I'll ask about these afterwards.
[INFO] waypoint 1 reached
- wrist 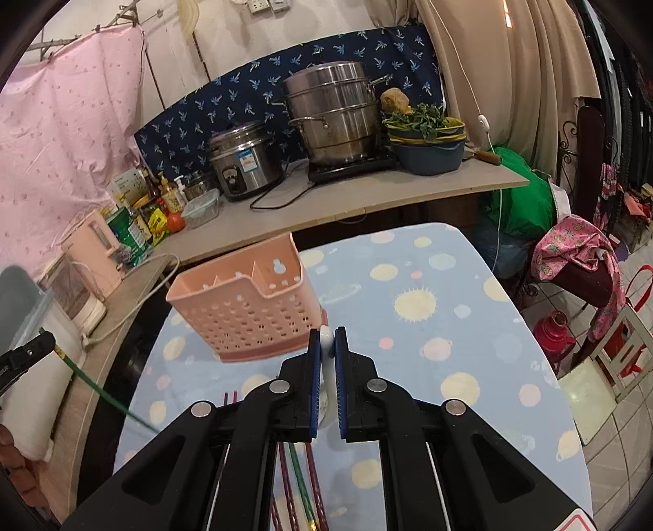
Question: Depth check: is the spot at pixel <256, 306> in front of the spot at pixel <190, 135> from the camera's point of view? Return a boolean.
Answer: True

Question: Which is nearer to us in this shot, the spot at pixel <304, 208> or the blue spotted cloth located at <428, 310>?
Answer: The blue spotted cloth located at <428, 310>

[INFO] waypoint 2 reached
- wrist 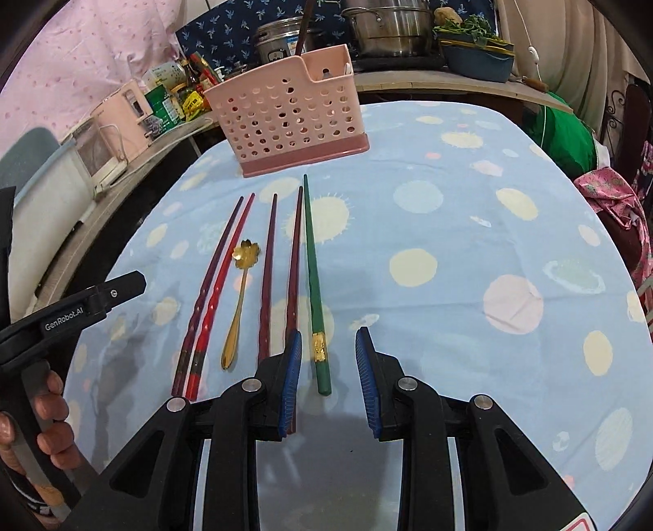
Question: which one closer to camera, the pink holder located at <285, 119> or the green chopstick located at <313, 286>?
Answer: The green chopstick

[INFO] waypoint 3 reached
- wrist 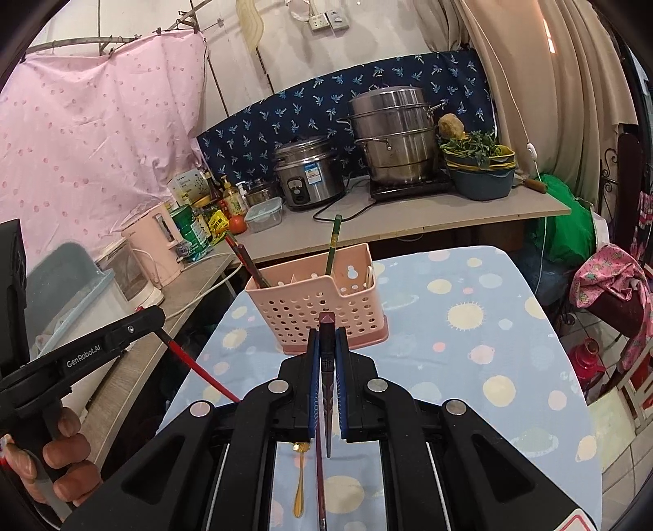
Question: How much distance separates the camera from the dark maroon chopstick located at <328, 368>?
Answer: 11.4 cm

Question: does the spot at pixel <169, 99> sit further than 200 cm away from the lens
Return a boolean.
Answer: False

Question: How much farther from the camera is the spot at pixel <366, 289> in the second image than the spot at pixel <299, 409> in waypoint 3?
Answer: 10.4 cm

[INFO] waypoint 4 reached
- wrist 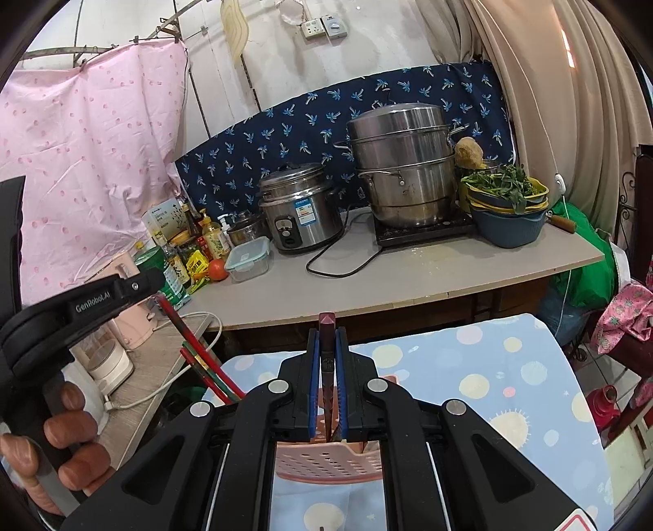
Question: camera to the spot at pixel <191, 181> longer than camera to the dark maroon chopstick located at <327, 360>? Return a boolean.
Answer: True

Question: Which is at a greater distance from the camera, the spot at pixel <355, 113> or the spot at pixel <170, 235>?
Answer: The spot at pixel <170, 235>

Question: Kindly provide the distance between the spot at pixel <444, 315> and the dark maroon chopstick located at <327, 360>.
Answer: 58.6 cm

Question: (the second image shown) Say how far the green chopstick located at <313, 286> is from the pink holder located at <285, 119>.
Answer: 21.4 cm

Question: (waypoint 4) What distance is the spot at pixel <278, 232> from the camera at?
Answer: 76.7 cm

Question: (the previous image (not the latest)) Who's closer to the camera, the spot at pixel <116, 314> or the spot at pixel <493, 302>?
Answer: The spot at pixel <493, 302>

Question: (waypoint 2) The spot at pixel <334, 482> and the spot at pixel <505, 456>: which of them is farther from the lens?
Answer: The spot at pixel <334, 482>

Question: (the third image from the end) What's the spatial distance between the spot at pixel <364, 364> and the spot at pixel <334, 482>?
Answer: 7.7 cm

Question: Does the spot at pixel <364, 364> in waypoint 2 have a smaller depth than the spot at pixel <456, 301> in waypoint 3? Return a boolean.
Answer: True

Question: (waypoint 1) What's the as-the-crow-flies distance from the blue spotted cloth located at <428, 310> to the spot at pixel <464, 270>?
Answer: 10.7 cm

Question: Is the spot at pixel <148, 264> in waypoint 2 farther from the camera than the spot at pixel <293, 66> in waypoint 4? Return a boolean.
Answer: False

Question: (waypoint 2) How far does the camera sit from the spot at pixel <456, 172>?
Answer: 22.8 cm

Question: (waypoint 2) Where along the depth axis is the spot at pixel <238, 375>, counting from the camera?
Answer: 15.7 cm

